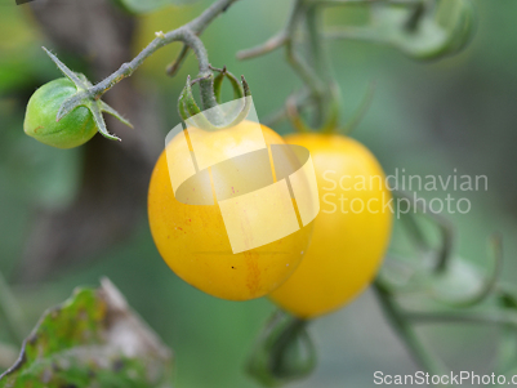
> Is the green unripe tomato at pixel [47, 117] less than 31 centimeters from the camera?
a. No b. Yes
b
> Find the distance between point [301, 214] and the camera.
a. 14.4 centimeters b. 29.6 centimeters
a
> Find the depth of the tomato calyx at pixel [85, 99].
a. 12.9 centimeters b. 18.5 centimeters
a
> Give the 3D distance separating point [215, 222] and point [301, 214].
1.6 centimeters.
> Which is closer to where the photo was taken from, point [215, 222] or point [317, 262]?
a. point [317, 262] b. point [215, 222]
b
